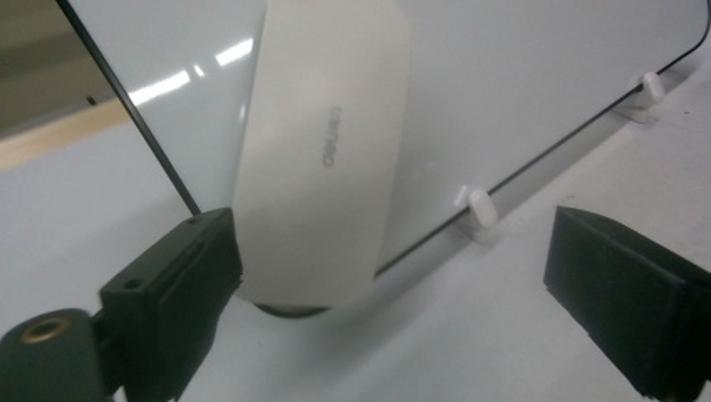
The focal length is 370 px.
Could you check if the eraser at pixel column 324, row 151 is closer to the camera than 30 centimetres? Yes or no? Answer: Yes
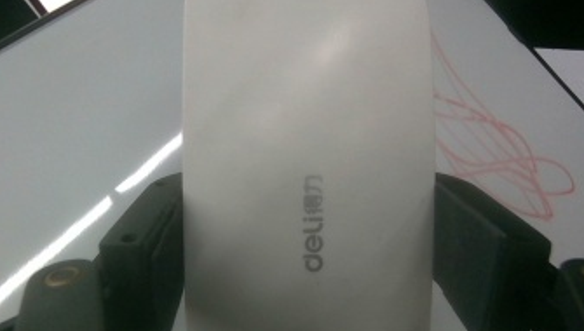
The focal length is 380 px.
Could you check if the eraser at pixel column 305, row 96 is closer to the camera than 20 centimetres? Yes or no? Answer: Yes
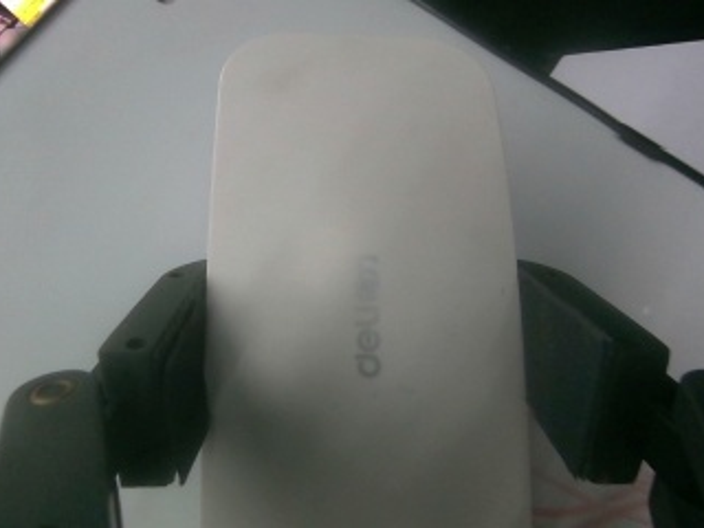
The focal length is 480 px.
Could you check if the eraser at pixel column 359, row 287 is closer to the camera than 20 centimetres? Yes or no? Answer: Yes
